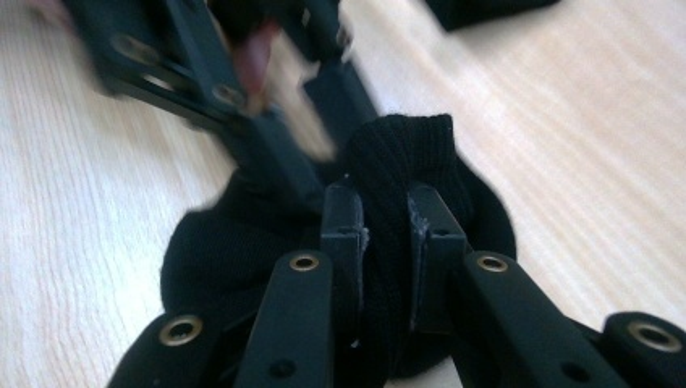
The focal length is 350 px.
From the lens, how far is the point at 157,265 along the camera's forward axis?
0.124m

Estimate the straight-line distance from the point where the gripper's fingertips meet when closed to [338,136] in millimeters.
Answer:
31

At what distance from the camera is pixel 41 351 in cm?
11.0

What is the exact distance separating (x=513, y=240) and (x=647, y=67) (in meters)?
0.167

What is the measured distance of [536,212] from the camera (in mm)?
145

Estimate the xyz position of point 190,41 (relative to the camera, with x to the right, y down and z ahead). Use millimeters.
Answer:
(-34, -34, 78)

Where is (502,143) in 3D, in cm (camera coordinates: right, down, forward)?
(7.3, -2.3, 16.0)

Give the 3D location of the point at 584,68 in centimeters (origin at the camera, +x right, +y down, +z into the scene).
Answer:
(12.9, -6.7, 18.6)

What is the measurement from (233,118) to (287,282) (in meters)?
0.043

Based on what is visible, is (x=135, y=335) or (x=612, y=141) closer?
(x=135, y=335)

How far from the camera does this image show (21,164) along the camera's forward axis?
0.454 feet

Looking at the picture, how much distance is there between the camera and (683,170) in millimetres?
160

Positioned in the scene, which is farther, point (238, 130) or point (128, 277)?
point (128, 277)

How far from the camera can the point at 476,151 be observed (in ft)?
0.515

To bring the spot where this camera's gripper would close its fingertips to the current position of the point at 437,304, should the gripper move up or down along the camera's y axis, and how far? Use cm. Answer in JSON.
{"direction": "down", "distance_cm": 1.7}

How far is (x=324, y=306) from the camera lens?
0.057m

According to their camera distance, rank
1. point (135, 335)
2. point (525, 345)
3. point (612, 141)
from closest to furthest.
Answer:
point (525, 345) < point (135, 335) < point (612, 141)

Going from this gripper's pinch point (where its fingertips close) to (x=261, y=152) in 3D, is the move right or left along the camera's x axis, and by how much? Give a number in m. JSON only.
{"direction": "left", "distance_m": 0.028}

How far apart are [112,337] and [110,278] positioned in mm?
20

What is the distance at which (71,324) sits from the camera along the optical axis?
4.50 inches

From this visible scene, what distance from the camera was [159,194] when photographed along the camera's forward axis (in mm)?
136

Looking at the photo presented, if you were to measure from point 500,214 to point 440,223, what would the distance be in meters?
0.045

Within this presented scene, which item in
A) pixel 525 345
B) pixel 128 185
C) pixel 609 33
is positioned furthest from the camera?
pixel 609 33

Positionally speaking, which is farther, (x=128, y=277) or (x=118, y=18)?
(x=128, y=277)

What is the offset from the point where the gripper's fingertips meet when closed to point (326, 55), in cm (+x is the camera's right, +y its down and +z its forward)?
(-1.4, -5.2, 0.3)

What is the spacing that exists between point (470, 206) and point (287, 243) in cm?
5.6

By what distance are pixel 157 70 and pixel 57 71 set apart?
12.3 centimetres
